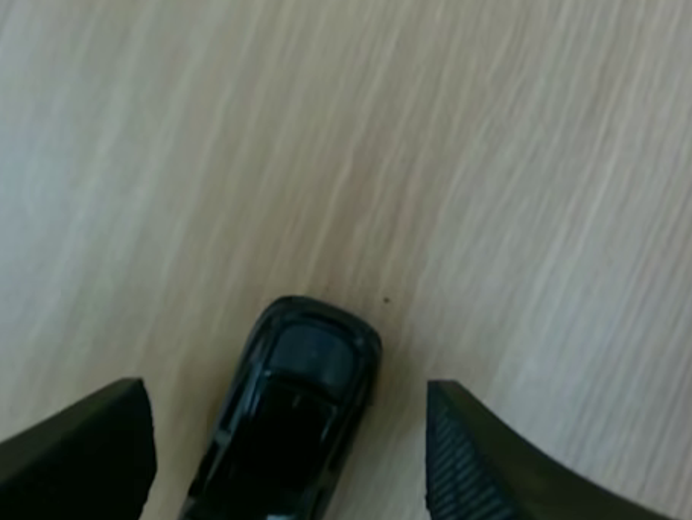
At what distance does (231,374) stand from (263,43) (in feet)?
0.245

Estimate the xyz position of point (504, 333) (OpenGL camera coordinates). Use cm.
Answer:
(3.6, -1.7, -13.5)

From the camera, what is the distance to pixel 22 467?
0.080 metres

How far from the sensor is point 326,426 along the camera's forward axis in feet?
0.376

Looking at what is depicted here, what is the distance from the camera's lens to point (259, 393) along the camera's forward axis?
0.379ft

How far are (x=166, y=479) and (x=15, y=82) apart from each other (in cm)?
9.5

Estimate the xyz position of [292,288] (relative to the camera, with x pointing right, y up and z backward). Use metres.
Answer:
(-0.012, -0.006, -0.134)

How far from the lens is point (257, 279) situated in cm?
13.3

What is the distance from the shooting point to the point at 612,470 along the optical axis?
0.138 metres

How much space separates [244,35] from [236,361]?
0.239 feet

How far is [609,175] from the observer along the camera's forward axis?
0.134 meters

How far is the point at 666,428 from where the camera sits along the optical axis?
0.452 feet

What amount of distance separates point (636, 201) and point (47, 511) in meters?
0.130

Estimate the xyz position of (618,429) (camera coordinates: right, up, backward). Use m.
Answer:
(0.064, -0.040, -0.137)

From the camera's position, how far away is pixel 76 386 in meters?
0.134

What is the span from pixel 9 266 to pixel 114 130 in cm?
3.8

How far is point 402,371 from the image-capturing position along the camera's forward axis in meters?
0.135

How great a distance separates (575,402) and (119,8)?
137 mm
